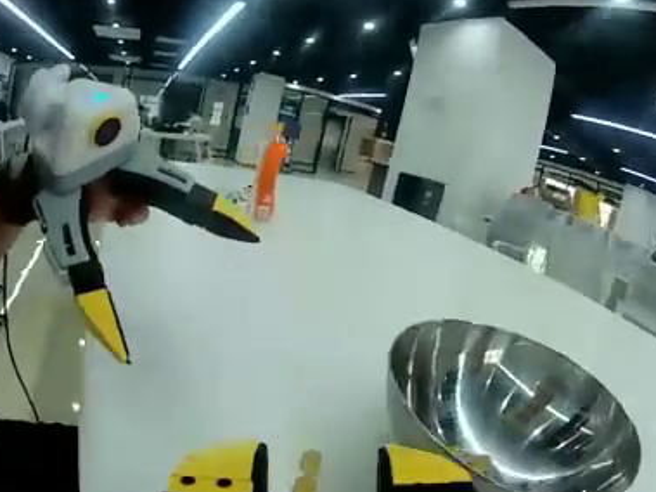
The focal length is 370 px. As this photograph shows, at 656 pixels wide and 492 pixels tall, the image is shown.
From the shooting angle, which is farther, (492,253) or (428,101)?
(428,101)

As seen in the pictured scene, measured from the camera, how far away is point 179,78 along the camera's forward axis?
20.261 feet

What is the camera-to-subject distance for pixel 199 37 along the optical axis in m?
5.11

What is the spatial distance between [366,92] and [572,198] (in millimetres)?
4416

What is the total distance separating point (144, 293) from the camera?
0.40 m

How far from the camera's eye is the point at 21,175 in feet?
0.71

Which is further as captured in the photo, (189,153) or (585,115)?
(189,153)

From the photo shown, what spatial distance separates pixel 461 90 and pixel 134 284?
319.2cm

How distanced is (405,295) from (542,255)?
1.92 m

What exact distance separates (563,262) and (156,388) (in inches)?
92.01

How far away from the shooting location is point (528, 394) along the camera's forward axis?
0.24m

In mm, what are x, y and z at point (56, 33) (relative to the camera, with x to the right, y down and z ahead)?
(-4728, -3869, 4268)

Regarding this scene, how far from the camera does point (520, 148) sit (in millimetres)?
3026

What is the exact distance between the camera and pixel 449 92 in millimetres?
2996

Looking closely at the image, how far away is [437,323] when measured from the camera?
286mm

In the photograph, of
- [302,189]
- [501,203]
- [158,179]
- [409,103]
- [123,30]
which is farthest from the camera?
[123,30]

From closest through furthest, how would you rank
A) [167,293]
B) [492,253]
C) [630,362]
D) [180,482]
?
1. [180,482]
2. [167,293]
3. [630,362]
4. [492,253]

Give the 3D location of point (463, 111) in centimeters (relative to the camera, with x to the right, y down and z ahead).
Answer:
(116.2, -117.6, 286.7)

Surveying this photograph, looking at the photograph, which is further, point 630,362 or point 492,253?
point 492,253

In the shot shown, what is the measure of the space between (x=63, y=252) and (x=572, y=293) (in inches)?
45.03

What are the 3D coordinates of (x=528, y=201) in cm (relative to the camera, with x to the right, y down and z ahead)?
(140.9, -33.0, 228.7)

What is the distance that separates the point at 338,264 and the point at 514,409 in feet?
1.48

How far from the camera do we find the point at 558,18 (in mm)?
2325
